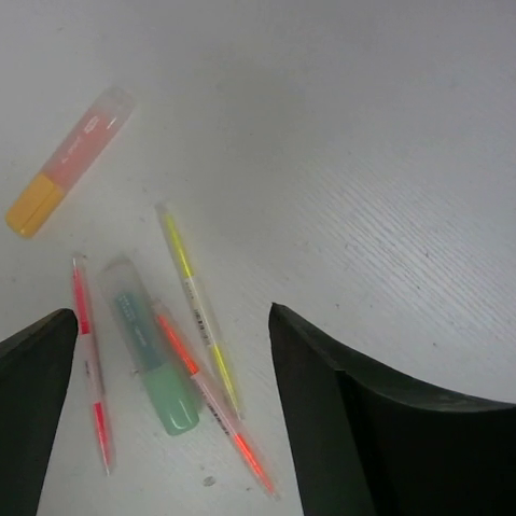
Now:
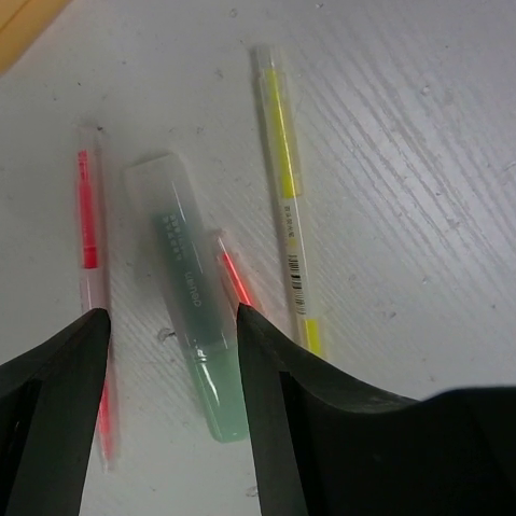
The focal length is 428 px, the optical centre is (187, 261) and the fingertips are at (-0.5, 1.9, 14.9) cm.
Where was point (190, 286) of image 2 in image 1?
[138, 334]
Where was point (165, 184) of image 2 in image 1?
[120, 280]
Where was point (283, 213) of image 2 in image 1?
[186, 286]
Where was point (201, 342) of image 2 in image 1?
[149, 368]
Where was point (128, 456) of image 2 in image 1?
[121, 462]
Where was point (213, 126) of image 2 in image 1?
[143, 246]
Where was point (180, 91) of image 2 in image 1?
[123, 231]
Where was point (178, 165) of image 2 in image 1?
[127, 268]
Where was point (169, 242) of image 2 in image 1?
[123, 311]
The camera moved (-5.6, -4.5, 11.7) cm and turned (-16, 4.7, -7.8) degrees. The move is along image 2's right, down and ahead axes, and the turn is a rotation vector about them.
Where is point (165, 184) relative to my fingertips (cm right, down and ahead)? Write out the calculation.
Match in image 1: (120, 280)
Lens distortion: small
Without the rotation = (120, 280) rotated by (16, -4.7, 7.8) degrees = (87, 146)
Disparity in x = 87 − 165 = -78 px
Pixels from centre = 87 − 187 = -100 px
Depth = (focal length × move right − pixels from centre × move ahead) ÷ disparity = (428 × (-5.6) − (-100) × 11.7) ÷ (-78) = (-2396.8 − (-1170)) ÷ (-78) = -1226.8 ÷ (-78) = 15.7 cm
Right of the camera = (x − centre x) × depth ÷ focal length = (165 − 187) × 15.7 ÷ 428 = -0.8 cm
Down from the camera = (y − centre y) × depth ÷ focal length = (184 − 261) × 15.7 ÷ 428 = -2.8 cm
Offset = (right, down, depth) − fingertips = (-0.8, -2.8, 15.7) − (-0.5, 1.9, 14.9) = (-0.3, -4.7, 0.8) cm
Between the fingers? no
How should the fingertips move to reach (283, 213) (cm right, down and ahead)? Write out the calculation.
Match in image 1: (186, 286)
Lens distortion: small
Without the rotation = (186, 286) rotated by (16, -4.7, 7.8) degrees = (155, 162)
Disparity in x = 155 − 283 = -128 px
Pixels from centre = 155 − 187 = -32 px
Depth = (focal length × move right − pixels from centre × move ahead) ÷ disparity = (428 × (-5.6) − (-32) × 11.7) ÷ (-128) = (-2396.8 − (-374.4)) ÷ (-128) = -2022.4 ÷ (-128) = 15.8 cm
Right of the camera = (x − centre x) × depth ÷ focal length = (283 − 187) × 15.8 ÷ 428 = 3.5 cm
Down from the camera = (y − centre y) × depth ÷ focal length = (213 − 261) × 15.8 ÷ 428 = -1.8 cm
Offset = (right, down, depth) − fingertips = (3.5, -1.8, 15.8) − (-0.5, 1.9, 14.9) = (4.0, -3.7, 0.9) cm
Between the fingers? no
